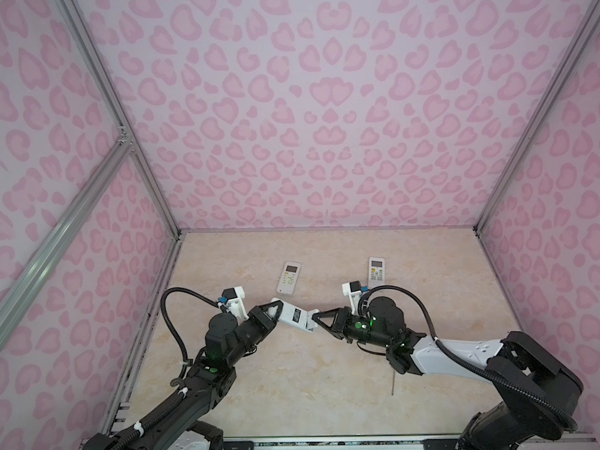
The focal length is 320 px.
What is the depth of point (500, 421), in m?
0.550
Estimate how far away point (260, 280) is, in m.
1.085
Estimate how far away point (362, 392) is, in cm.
84.9
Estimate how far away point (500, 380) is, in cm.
46.4
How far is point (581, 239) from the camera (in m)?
0.824
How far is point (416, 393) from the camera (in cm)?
85.3
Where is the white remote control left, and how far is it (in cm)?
(289, 277), 106.8 cm
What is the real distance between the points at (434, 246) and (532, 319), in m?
0.382
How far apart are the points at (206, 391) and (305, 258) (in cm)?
63.5
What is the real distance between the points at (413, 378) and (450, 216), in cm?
66.1
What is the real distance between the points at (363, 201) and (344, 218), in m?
0.104
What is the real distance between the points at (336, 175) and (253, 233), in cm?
38.7
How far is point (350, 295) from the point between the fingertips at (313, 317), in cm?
11.0
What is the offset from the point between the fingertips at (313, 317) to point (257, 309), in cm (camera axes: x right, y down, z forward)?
-13.1, -3.2, -7.6
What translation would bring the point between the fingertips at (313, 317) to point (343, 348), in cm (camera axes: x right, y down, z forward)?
8.8, 11.2, 11.6
